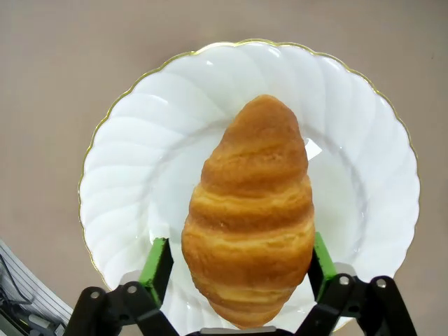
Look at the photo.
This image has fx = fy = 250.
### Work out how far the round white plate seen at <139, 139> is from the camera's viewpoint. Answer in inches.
5.1 in.

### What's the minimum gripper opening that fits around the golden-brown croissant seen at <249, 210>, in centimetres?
6.1 cm.

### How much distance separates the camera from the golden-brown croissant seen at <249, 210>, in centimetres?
10.4 cm.

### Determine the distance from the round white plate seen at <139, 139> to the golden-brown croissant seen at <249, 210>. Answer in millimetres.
70 mm.

